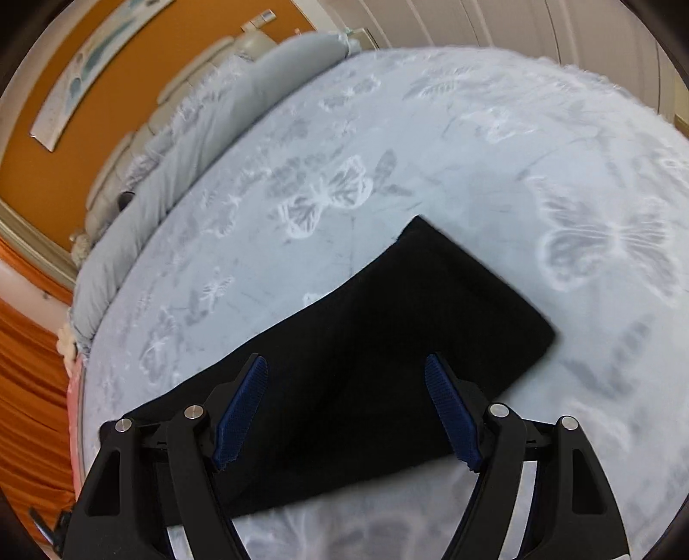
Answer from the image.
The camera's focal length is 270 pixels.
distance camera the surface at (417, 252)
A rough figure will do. 17 centimeters
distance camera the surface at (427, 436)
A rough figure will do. 12 centimeters
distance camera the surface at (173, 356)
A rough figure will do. 30 centimeters
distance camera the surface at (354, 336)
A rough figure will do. 16 centimeters
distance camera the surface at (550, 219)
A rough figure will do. 14 centimeters
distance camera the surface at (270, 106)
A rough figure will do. 62 centimeters
